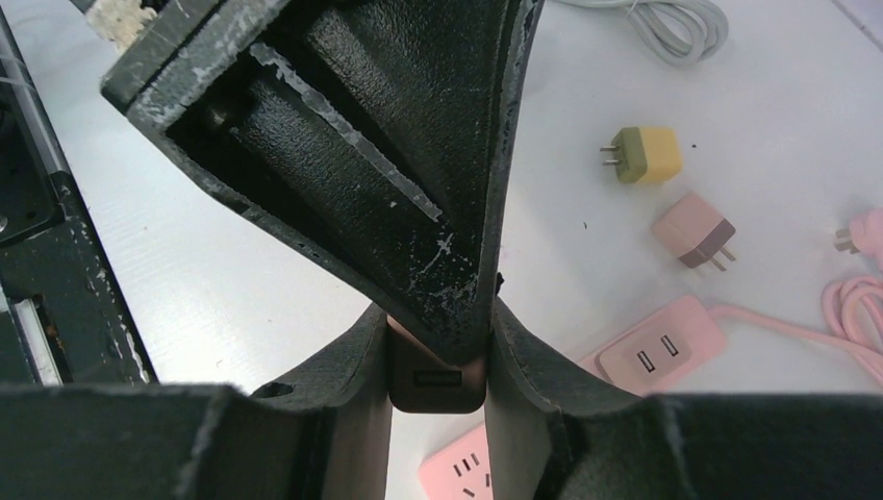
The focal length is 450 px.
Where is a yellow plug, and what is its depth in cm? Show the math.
Pixel: (645, 150)
Endpoints: (641, 127), (641, 182)
Apparent size = 182 − 127 = 55 px
Actual size ≈ 4.5 cm
Depth = focal length × actual size / apparent size = 450 × 4.5 / 55 = 36.8 cm
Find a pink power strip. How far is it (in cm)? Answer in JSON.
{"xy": [666, 346], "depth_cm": 26.4}
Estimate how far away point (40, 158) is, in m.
0.341
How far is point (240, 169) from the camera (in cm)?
7.8
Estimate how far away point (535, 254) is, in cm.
35.2
